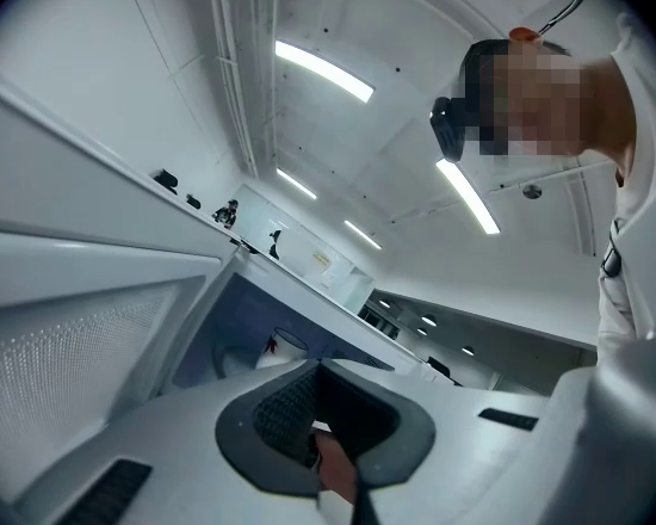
Prompt: Can you tell how far the cup at pixel (274, 349) is from the camera?
Response: 0.9 feet

Prompt: Could you check if point (284, 158) is closer to the camera than 8 feet? (yes/no)
Response: No

Prompt: I'd like the distance from the camera to point (424, 136).
Response: 7.5 feet

Prompt: the depth at point (359, 264)?
Response: 18.7 feet

Prompt: Tell me how far into the scene point (385, 280) sits, measured from the camera.
Response: 17.6 feet

Prompt: Would point (268, 185) be farther from the viewpoint than point (341, 321)? (yes/no)
Response: Yes

